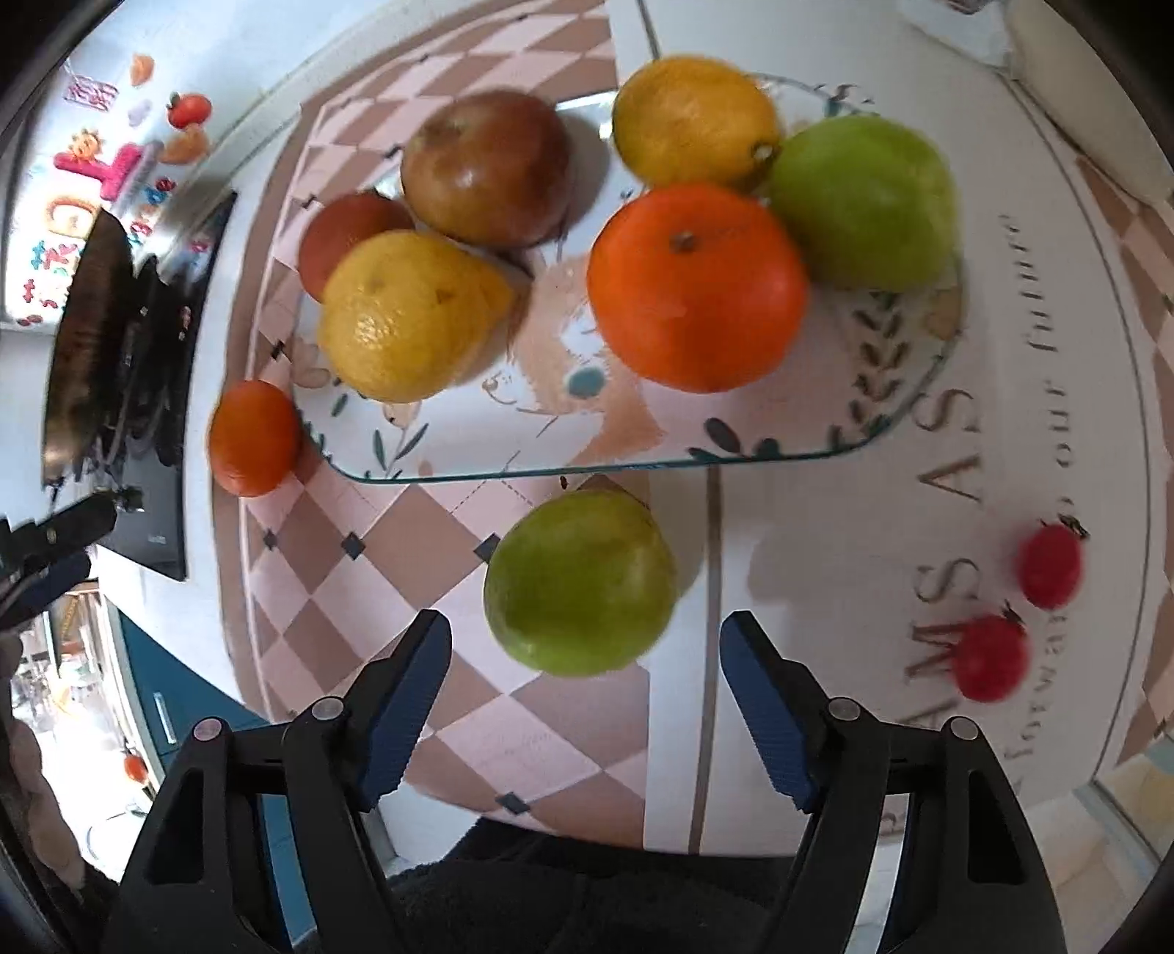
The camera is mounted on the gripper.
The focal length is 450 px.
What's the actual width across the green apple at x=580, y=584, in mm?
roughly 56 mm

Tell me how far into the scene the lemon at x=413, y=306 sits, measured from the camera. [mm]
Roughly 119 mm.

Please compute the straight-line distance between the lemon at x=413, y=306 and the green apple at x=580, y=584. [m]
Around 0.09 m, point to point.

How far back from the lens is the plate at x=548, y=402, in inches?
Maybe 6 in.

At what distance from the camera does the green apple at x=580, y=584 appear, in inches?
It's 5 in away.

